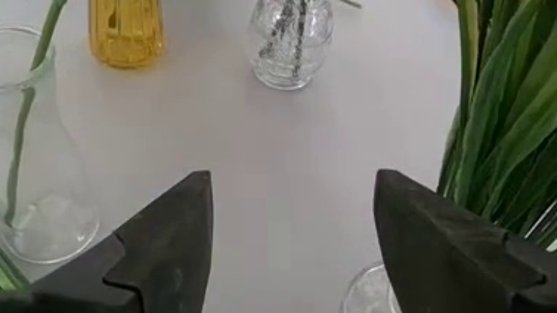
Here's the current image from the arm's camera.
How much reach is still needed along the approach axis to get level with the yellow vase? Use a full sentence. The axial distance from the jaws to the yellow vase is 308 millimeters.
Tell me whether the yellow vase sits left of the fingers. yes
